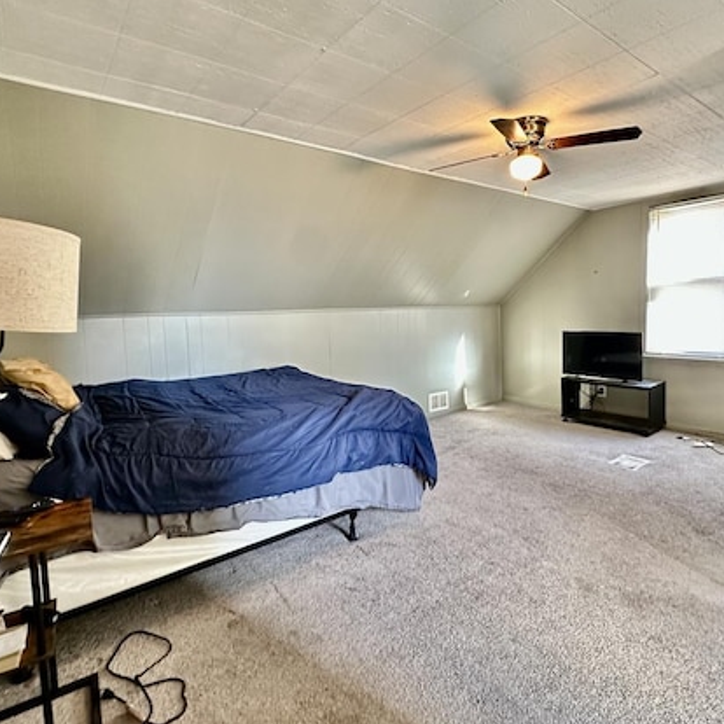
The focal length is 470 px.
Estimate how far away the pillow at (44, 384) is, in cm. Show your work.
Endpoints: (0, 361), (79, 400)
True span: about 40.3 cm
Span in the image = sqrt((79 - 0)^2 + (400 - 361)^2) = 88 px
Depth = focal length * true span / span in the image = 470 * 40.3 / 88 = 215.2 cm
